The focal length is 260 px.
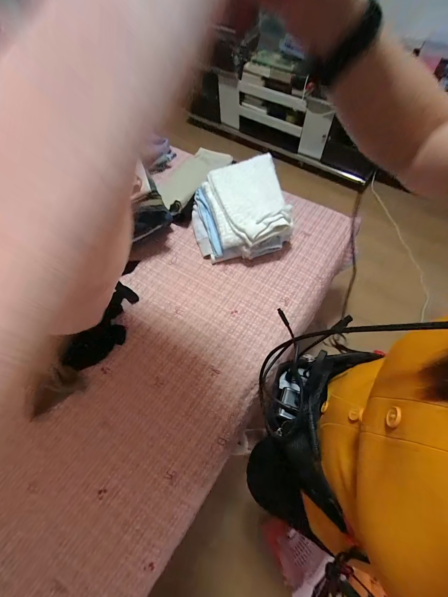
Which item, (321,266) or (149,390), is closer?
(149,390)

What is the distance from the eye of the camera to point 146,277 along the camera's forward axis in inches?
36.92

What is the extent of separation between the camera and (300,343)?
2.832 feet

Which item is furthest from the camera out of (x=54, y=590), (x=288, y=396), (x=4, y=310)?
(x=4, y=310)

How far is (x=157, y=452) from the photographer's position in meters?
0.688

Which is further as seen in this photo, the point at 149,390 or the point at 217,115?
the point at 217,115

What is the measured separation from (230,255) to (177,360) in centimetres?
42.3

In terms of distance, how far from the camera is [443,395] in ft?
0.611

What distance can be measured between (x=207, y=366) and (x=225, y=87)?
1999 millimetres

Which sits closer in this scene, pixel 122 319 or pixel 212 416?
pixel 212 416

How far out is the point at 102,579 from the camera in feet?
1.902

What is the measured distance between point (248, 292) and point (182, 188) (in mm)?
703

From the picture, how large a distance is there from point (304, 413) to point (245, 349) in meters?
0.442

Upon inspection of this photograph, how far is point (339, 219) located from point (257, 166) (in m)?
0.388

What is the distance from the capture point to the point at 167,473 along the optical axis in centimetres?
66.1

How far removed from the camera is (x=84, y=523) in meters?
0.635

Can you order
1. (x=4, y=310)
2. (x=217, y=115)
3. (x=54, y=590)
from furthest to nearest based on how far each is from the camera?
(x=217, y=115) > (x=4, y=310) > (x=54, y=590)

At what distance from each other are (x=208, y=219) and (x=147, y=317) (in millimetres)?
413

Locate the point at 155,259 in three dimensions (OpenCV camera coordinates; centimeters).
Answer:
(-26.3, -14.6, 97.5)

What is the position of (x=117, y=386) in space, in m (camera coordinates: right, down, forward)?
(-0.328, 0.272, 0.770)

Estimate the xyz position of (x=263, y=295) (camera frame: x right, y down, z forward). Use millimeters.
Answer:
(135, -11, 889)

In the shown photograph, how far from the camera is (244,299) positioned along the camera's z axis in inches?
34.75

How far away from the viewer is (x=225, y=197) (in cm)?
88.5
